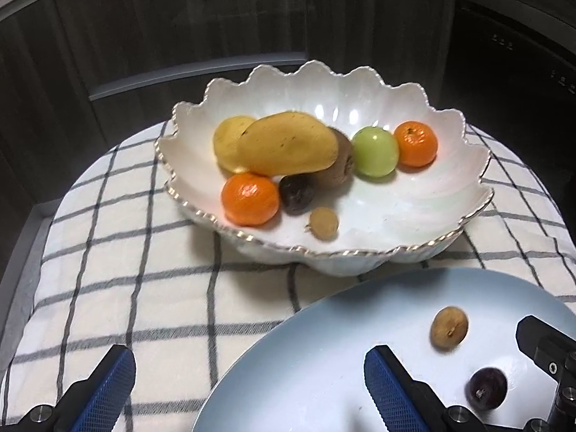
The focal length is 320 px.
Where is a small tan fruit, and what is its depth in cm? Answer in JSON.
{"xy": [324, 222], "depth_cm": 23.7}
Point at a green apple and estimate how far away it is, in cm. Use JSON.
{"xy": [376, 152], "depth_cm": 26.0}
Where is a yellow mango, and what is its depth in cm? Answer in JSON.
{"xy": [288, 144], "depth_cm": 22.1}
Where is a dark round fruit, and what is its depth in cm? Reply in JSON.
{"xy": [486, 389], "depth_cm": 14.5}
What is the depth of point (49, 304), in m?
0.241
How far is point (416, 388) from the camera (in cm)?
8.2
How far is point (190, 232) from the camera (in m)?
0.275
